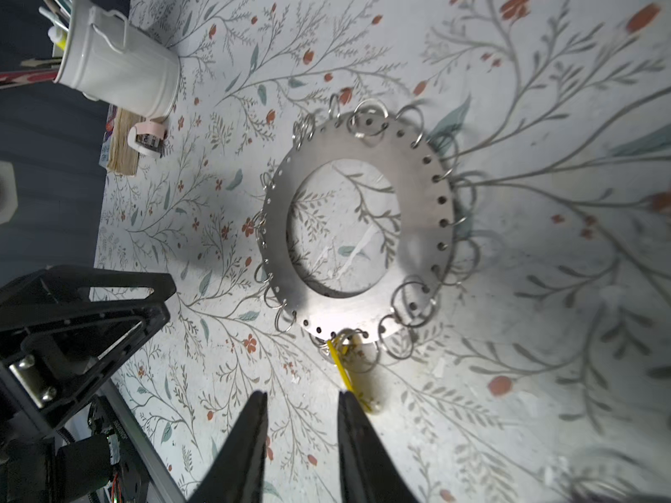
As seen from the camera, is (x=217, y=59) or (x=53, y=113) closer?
(x=217, y=59)

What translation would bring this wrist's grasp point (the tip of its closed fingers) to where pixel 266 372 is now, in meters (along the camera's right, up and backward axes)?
(-0.045, -0.043, -0.132)

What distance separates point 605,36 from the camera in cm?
12.9

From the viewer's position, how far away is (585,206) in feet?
0.427

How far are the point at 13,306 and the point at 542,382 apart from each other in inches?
10.10

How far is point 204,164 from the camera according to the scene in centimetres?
29.7

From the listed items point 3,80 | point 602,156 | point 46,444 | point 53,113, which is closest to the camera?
point 602,156

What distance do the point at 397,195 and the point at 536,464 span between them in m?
0.133

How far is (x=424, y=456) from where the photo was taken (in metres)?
0.158

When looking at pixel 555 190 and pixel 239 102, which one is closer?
pixel 555 190

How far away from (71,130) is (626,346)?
0.774 meters

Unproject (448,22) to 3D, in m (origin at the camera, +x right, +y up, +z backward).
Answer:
(0.062, 0.121, -0.164)

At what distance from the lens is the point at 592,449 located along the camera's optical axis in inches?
4.93

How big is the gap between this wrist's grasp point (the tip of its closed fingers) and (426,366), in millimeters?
90

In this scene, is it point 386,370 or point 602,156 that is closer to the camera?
point 602,156

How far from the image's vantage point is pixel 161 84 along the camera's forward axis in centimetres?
33.0

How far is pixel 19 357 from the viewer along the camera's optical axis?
0.398ft

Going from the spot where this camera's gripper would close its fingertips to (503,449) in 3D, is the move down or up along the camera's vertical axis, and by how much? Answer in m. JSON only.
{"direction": "down", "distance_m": 0.036}

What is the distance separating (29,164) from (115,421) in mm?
457

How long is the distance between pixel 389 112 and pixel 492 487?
19.1cm

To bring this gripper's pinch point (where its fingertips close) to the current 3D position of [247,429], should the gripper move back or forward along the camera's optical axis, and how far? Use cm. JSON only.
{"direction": "back", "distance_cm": 2.1}

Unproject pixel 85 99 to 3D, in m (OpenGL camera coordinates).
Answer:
(-0.500, 0.287, -0.501)

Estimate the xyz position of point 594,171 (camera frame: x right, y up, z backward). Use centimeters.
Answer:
(10.5, 3.1, -12.9)

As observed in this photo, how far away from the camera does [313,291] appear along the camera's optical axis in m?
0.201

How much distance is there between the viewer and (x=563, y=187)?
0.134m

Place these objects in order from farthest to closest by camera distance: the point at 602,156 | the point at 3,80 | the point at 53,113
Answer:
the point at 53,113 → the point at 3,80 → the point at 602,156

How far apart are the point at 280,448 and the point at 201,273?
17.3 centimetres
